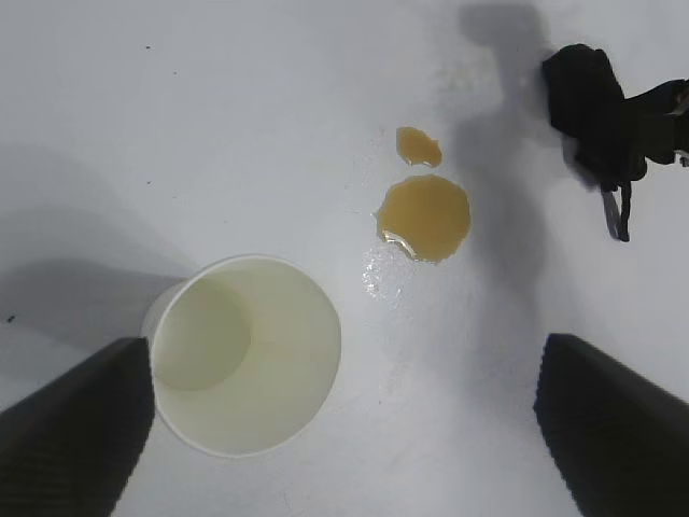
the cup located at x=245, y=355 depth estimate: 268 millimeters.
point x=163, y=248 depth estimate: 252 millimeters.
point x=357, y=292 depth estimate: 304 millimeters.
